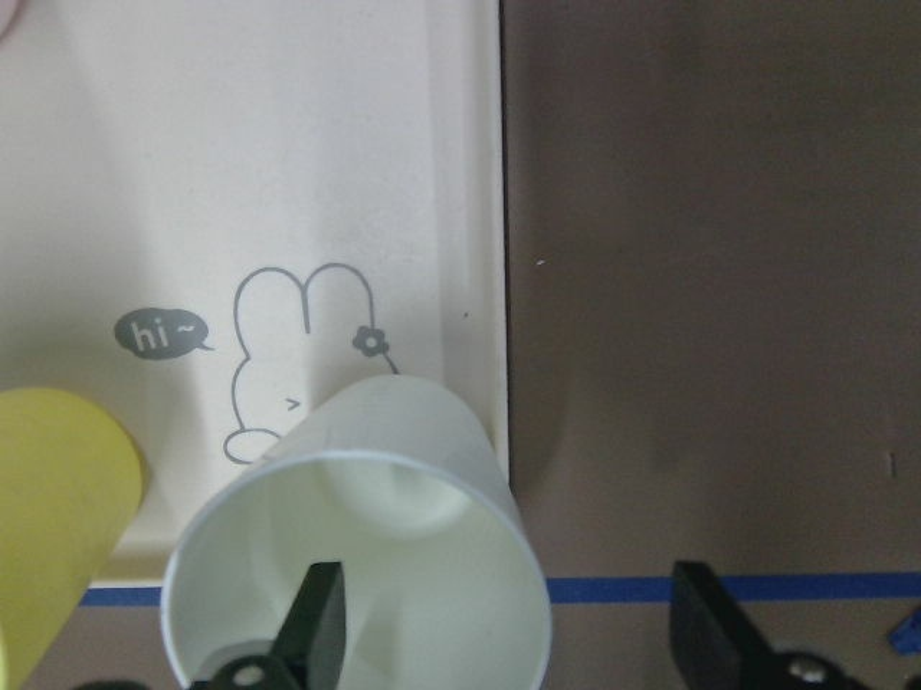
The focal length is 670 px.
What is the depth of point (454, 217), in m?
0.191
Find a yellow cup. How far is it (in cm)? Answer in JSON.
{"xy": [72, 482], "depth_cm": 17.1}
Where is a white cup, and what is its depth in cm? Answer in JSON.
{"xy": [384, 485], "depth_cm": 21.4}
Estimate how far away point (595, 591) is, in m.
0.226
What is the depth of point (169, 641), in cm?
13.0
